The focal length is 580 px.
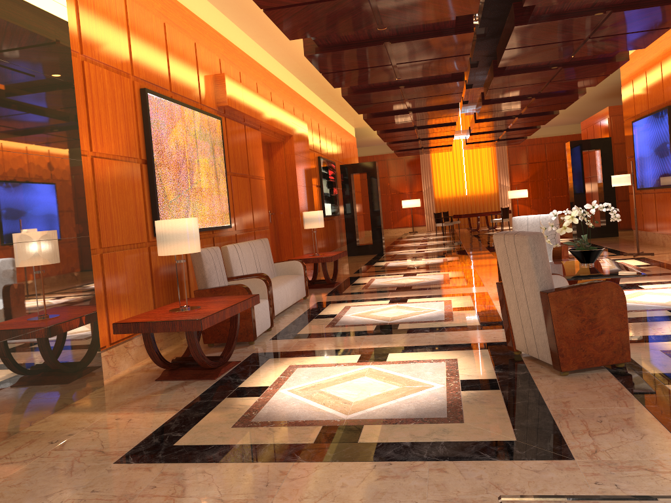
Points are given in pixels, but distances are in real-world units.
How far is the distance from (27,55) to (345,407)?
10.6ft

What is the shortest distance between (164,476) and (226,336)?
2.81 m

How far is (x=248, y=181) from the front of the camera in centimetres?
865

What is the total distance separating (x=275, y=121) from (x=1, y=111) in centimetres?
627

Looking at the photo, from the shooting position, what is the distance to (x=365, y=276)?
10.6 meters

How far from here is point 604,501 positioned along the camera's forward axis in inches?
33.9

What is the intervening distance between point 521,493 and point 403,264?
392 inches

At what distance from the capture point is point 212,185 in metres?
7.12

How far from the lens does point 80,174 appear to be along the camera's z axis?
452cm

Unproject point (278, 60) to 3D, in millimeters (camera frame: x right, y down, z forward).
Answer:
(-1085, -3176, 10991)

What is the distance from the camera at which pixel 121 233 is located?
16.8 ft

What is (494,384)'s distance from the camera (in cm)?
379

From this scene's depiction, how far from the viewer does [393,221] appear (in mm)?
27097

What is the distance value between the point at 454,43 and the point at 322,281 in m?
4.28

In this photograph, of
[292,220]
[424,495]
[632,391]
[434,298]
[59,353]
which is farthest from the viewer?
[292,220]

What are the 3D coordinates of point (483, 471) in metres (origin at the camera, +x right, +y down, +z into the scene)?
(0.66, 1.09, 2.59)

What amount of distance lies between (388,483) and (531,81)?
31.1ft

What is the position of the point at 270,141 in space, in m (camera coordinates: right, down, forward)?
(-1.20, -1.61, 10.71)

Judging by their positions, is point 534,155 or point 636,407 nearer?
point 636,407

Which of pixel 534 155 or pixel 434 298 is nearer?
pixel 434 298

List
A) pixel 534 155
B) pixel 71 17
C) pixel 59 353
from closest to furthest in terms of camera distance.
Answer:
pixel 59 353
pixel 71 17
pixel 534 155

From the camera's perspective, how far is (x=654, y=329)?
15.9 ft

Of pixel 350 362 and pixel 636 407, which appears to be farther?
pixel 350 362
